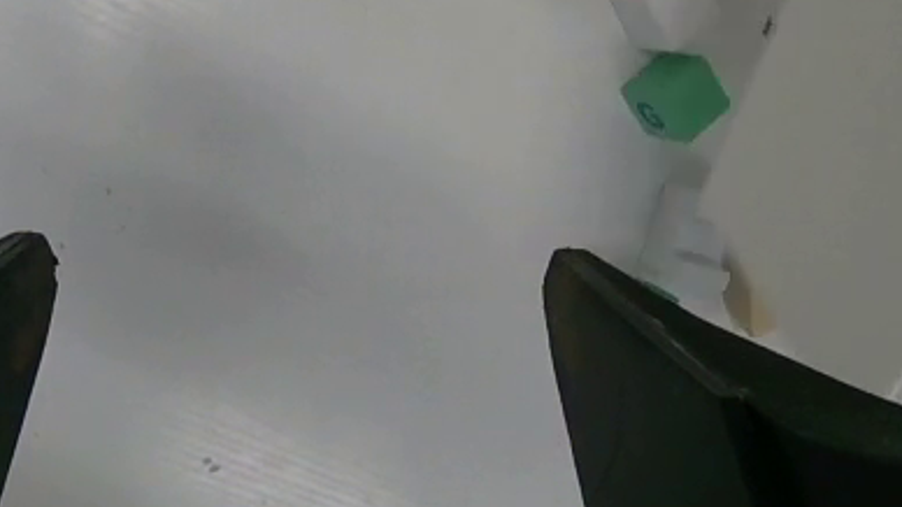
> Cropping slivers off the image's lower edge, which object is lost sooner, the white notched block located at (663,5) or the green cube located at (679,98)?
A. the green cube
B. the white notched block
A. the green cube
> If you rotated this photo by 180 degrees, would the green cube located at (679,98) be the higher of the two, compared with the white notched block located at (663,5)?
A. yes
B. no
A. yes
